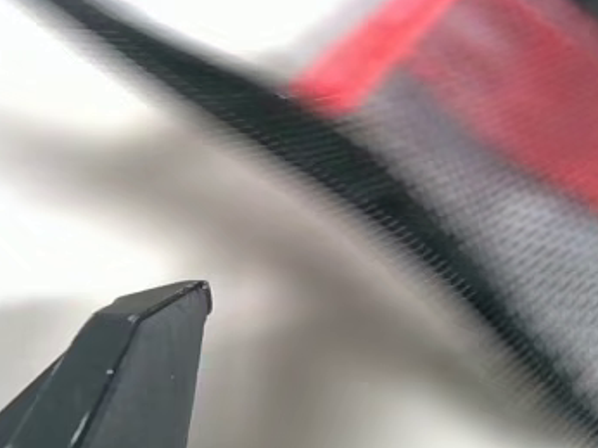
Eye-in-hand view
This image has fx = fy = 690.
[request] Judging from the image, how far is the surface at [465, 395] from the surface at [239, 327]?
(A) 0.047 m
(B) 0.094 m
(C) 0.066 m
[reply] (A) 0.047 m
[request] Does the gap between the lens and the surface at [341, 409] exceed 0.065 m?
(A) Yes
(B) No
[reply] (A) Yes
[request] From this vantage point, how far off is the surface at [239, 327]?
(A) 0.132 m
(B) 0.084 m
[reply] (A) 0.132 m
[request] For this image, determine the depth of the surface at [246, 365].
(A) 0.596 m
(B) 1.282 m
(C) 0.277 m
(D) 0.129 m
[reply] (D) 0.129 m
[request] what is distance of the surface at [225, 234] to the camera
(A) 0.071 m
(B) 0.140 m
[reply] (B) 0.140 m
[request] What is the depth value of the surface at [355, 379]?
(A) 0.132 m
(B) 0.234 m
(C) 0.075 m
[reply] (A) 0.132 m
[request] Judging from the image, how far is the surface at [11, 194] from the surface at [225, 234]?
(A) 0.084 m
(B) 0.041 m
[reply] (B) 0.041 m
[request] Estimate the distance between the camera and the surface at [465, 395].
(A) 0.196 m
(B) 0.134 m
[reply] (B) 0.134 m
